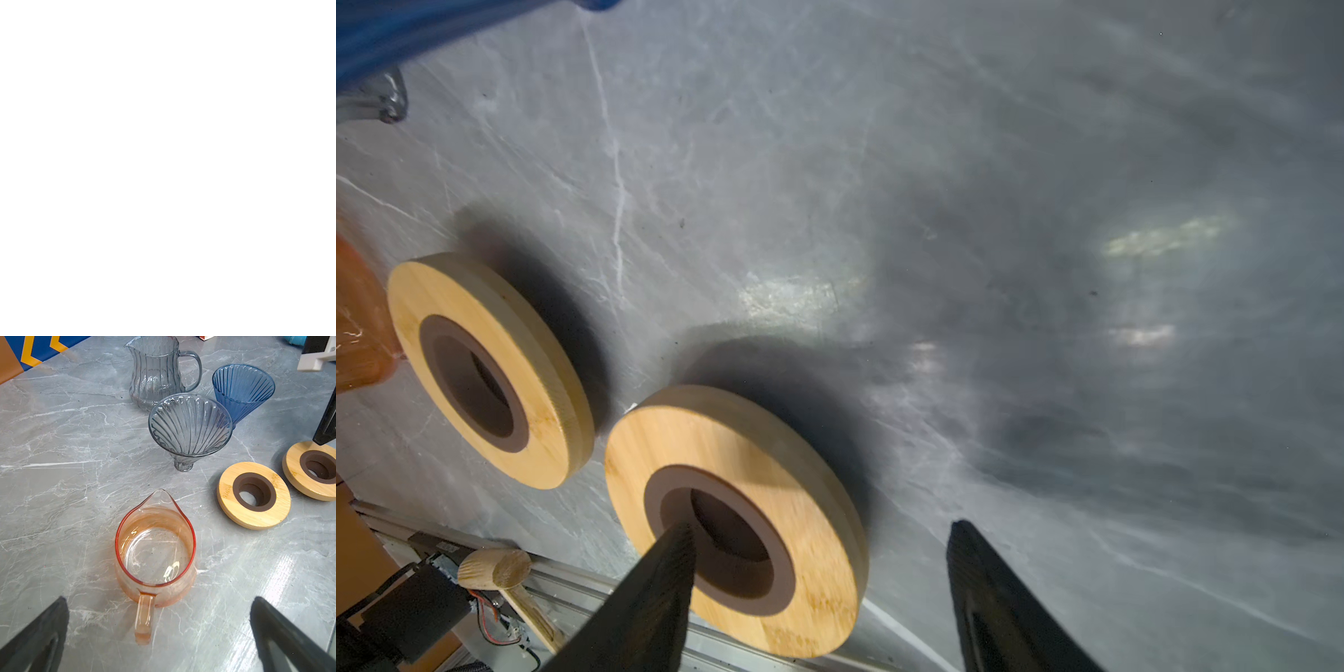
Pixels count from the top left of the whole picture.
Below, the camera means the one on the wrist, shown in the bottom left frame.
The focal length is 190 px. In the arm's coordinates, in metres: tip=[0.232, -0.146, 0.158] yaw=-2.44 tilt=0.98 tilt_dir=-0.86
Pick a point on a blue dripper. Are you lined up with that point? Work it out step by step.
Blue dripper: at (243, 391)
Where the gripper would land if lowered vertically: (160, 611)
Offset right in the image: about 0.148 m
Offset up in the image: about 0.315 m
Image right, in the arm's axes = (cos(yaw), sin(yaw)) = (cos(-2.44), sin(-2.44)) = (-0.764, -0.645)
Image up, in the arm's axes = (-sin(yaw), cos(yaw)) = (0.645, -0.764)
Move = offset right * image right + offset up * image up = 0.148 * (-0.764, -0.645) + 0.315 * (0.645, -0.764) = (0.090, -0.336) m
New position = tip + move = (0.232, -0.146) + (0.090, -0.336) = (0.322, -0.482) m
Distance to move = sqrt(0.090^2 + (-0.336)^2) = 0.348 m
Lined up (within 0.02 m)? 0.348 >= 0.02, so no
